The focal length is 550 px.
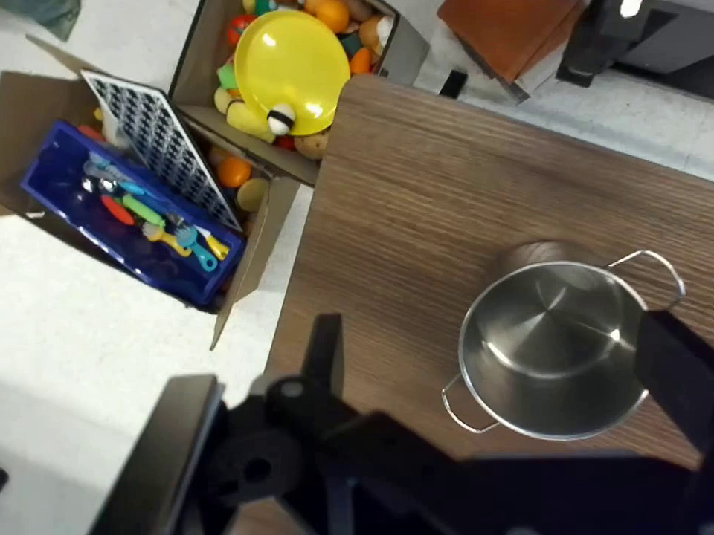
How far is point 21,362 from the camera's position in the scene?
4.666ft

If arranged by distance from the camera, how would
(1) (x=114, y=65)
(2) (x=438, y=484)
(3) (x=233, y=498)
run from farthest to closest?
1. (1) (x=114, y=65)
2. (3) (x=233, y=498)
3. (2) (x=438, y=484)

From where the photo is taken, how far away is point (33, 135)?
102.1 cm

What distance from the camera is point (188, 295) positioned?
0.946m

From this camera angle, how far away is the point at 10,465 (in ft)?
4.947

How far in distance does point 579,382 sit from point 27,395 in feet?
4.945

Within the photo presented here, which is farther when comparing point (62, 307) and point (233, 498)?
point (62, 307)

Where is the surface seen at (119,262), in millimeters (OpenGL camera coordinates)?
(-391, 8, -937)

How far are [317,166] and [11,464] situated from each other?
1.247m

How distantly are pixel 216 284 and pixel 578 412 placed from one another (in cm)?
75.7

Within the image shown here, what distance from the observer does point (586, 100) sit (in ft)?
2.890

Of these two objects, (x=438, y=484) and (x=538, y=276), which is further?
(x=538, y=276)

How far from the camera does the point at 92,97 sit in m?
1.054

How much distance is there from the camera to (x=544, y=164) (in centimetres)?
30.6

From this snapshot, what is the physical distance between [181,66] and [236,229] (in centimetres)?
28.0

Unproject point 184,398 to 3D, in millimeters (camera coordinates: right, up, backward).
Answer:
(-34, -26, -110)

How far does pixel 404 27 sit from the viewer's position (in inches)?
30.98

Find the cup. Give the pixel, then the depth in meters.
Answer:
(547,357), 0.314 meters
